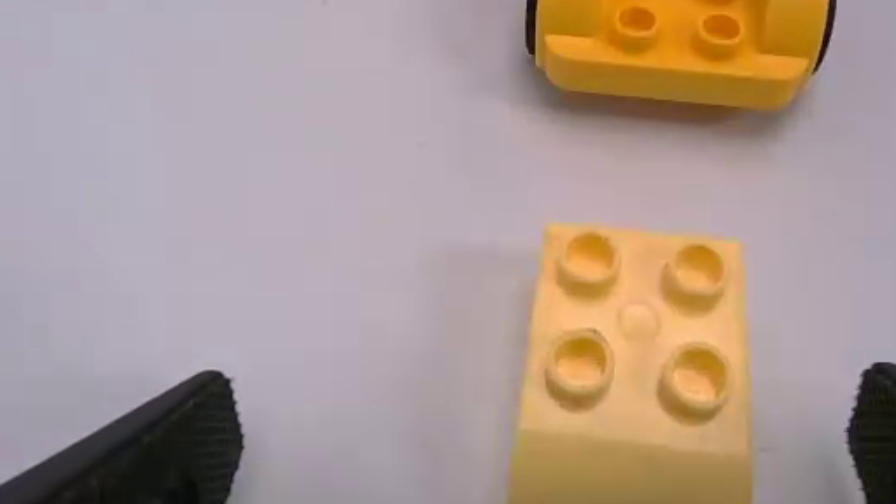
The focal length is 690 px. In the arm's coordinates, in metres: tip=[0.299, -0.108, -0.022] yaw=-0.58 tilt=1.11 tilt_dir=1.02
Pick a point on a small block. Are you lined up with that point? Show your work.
Small block: at (636, 431)
Spot straight below the gripper: (546, 406)
Error right in the picture ≈ 0.012 m
Error up in the picture ≈ -0.003 m
Picture right, in the arm's axes = (cos(yaw), sin(yaw)) = (cos(-0.58), sin(-0.58)) = (0.836, -0.548)
Picture up, in the arm's axes = (-sin(yaw), cos(yaw)) = (0.548, 0.836)
Move = error right × picture right + error up × picture up = 0.012 × (0.836, -0.548) + (-0.003) × (0.548, 0.836) = (0.008, -0.009) m
New position = tip + move = (0.299, -0.108) + (0.008, -0.009) = (0.307, -0.117) m
Distance to move = √(0.008² + (-0.009)²) = 0.012 m
Lined up (within 0.02 m)? 0.012 < 0.02, so yes
